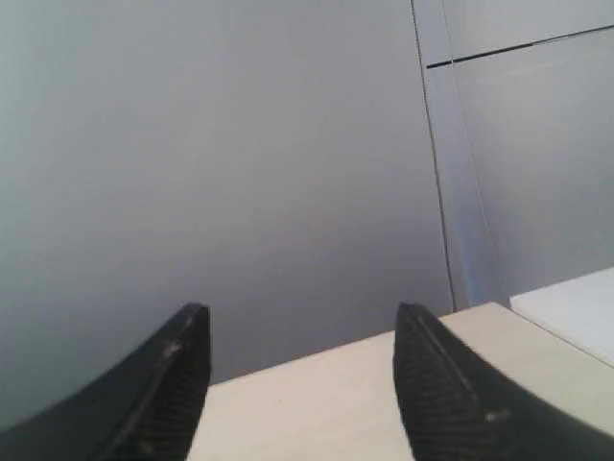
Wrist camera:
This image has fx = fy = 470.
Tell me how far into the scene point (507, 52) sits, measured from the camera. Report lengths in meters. Point (507, 52) sits about 0.719 m away.
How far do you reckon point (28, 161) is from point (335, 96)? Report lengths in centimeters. That's roughly 43.9 cm.
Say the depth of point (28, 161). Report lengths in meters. 0.660 m from the camera.
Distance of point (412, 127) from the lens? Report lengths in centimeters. Somewhere near 71.8 cm.
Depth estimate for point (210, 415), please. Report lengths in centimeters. It's 60.4 cm away.
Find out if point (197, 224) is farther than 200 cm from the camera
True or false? false
